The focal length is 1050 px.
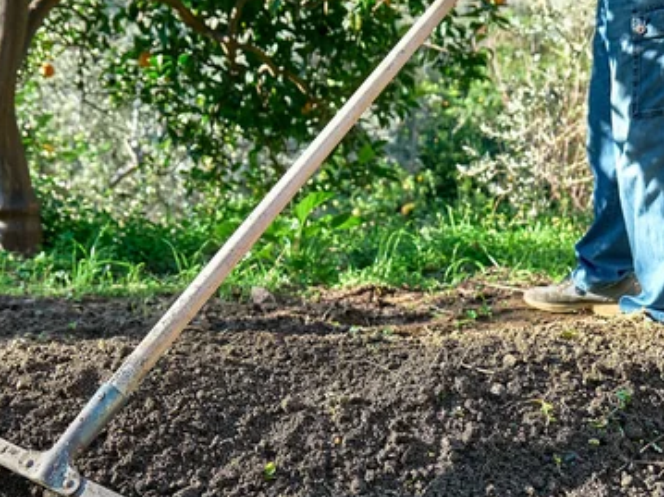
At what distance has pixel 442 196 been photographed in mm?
10314

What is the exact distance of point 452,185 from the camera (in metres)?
10.4

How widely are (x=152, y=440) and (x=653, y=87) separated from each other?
1.66 metres

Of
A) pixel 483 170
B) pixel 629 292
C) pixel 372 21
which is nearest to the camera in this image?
pixel 629 292

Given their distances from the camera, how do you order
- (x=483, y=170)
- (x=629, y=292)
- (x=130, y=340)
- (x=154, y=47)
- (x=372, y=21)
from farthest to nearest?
(x=483, y=170) → (x=154, y=47) → (x=372, y=21) → (x=629, y=292) → (x=130, y=340)

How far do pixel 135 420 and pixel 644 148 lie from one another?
1594 millimetres

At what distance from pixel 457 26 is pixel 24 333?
2.88m

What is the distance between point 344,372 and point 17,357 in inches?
31.0

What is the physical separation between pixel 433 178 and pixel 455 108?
69 centimetres

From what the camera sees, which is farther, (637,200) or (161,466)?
(637,200)

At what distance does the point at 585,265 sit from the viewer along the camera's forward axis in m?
3.41

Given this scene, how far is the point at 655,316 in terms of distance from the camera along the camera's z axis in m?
2.97

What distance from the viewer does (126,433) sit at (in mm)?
2244

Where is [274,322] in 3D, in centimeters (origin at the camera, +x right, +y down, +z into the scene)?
(-18, 23, 323)

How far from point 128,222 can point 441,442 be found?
3674 mm

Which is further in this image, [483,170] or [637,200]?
[483,170]

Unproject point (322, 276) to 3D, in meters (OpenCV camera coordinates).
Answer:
(-0.03, 0.11, 4.04)

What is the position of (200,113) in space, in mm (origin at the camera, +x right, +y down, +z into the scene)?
(-709, -731, 5714)

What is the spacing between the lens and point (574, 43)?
25.5ft

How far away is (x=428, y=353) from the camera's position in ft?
8.32

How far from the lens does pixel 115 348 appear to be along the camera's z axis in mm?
2589

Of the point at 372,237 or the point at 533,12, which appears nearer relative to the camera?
the point at 372,237

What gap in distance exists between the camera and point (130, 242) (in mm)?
5045
